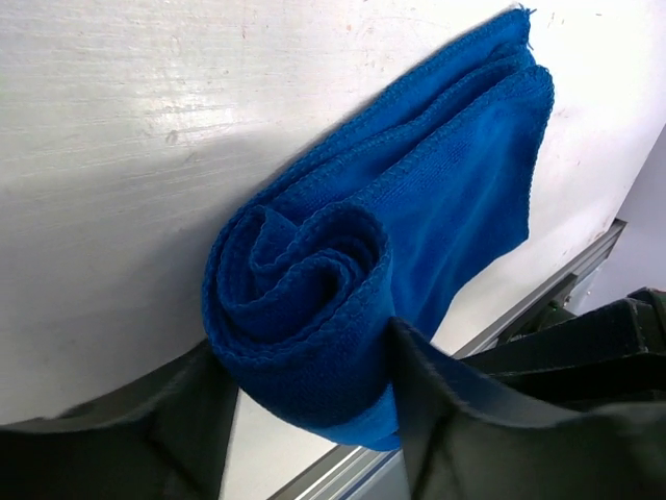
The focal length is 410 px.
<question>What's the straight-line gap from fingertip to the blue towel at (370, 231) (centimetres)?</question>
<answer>Around 4.7 cm</answer>
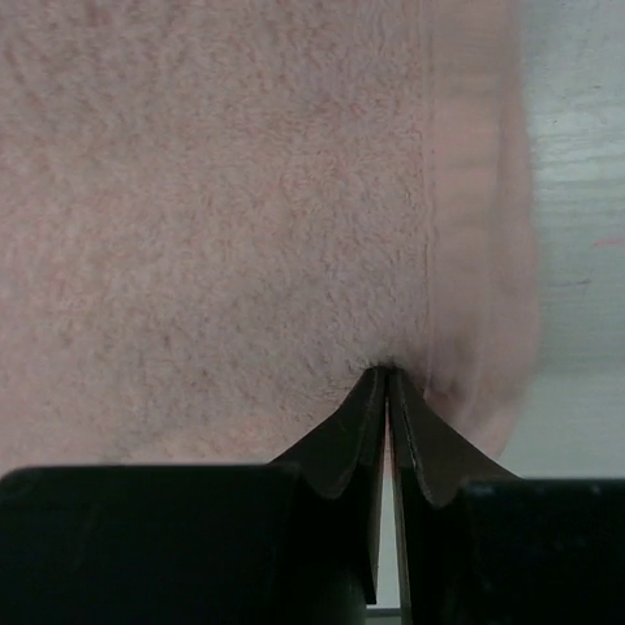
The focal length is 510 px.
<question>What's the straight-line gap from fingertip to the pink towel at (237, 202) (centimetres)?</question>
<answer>Around 6.4 cm</answer>
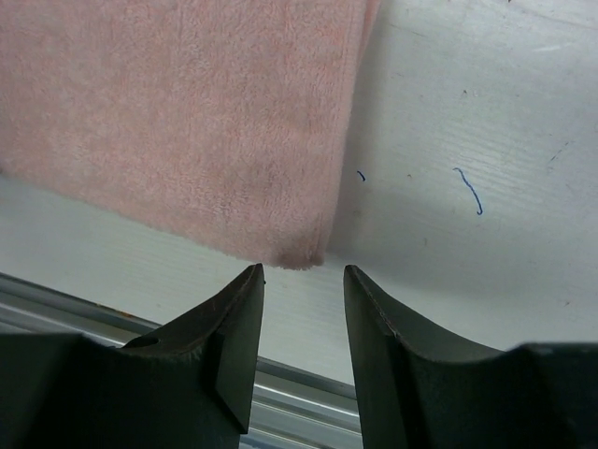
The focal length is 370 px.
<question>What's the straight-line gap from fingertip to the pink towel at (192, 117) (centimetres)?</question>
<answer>Around 7.7 cm</answer>
